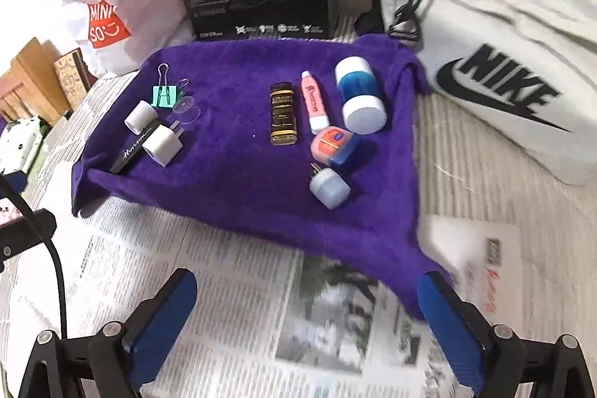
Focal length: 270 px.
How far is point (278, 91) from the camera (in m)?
0.26
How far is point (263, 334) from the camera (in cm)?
17.2
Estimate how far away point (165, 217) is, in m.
0.22
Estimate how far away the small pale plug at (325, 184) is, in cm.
19.4
